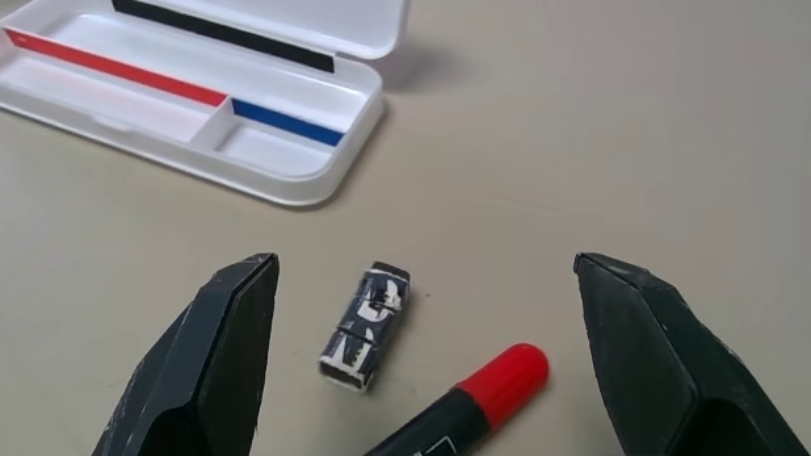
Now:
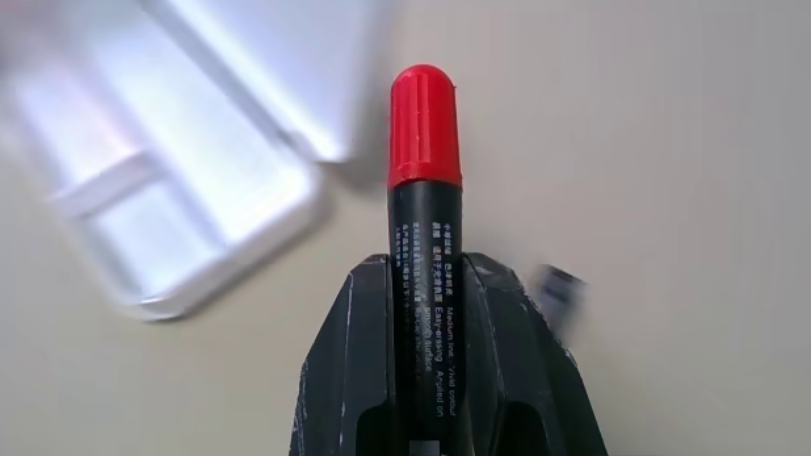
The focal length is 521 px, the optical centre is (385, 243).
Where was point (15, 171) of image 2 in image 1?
out of view
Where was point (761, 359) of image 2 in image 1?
hidden
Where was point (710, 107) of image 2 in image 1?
[584, 128]
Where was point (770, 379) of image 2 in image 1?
hidden
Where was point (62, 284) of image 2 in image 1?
out of view
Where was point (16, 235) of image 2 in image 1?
out of view
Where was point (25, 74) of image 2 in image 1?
out of view
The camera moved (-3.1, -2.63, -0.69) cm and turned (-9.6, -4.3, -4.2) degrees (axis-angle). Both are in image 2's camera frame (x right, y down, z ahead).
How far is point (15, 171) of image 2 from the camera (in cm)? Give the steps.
Match in image 1: out of view, so can't triangulate
Estimated depth ≈ 21.9 cm
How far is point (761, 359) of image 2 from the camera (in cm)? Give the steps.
Match in image 1: hidden, so can't triangulate
Estimated depth ≈ 19.0 cm
